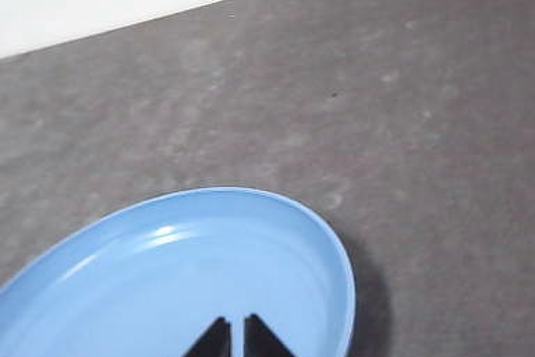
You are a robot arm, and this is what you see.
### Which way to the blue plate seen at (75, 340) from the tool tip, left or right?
left

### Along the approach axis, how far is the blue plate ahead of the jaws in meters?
0.16 m

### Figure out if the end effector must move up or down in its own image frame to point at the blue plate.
down

